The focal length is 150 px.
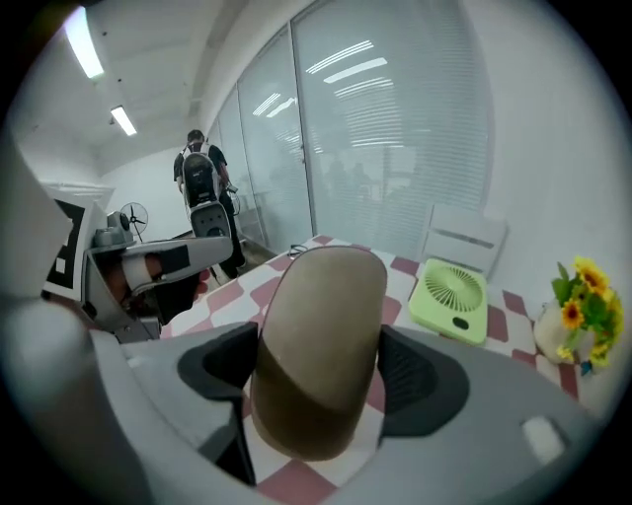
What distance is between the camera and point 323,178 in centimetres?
96.4

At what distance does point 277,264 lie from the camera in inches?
15.16

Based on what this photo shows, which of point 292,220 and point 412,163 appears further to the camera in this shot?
point 292,220

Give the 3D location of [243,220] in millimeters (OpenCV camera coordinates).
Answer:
(-1334, -579, 2481)

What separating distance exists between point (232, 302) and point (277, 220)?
4.776 ft

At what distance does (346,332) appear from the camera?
0.228ft

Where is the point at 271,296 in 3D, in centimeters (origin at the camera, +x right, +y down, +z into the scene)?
(-9.3, 8.7, 28.4)

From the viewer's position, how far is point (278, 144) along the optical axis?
1.096 meters

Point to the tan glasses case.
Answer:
(318,349)

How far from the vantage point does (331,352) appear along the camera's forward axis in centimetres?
6.6

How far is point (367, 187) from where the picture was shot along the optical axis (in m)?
0.785

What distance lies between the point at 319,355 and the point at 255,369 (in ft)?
0.145

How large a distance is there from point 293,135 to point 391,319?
1273 mm

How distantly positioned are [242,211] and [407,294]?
2666 mm

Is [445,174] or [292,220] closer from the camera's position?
[445,174]

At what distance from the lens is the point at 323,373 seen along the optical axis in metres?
0.062

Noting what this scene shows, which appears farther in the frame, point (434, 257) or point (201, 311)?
point (434, 257)

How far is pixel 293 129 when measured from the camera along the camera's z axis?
921 millimetres
